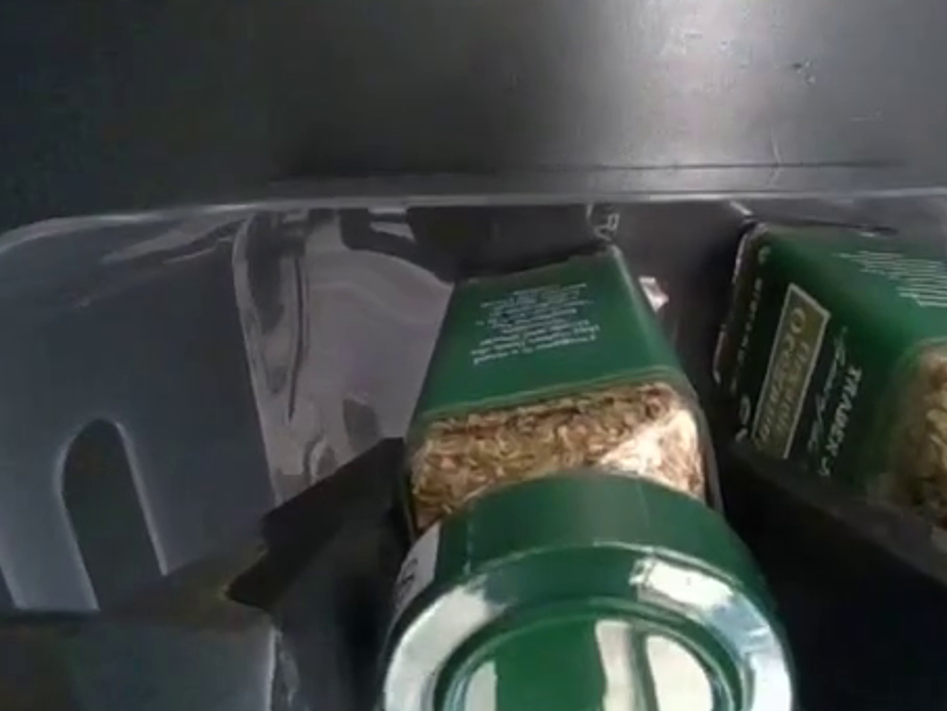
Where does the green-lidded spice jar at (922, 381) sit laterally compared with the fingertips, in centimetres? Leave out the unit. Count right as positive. 4.4
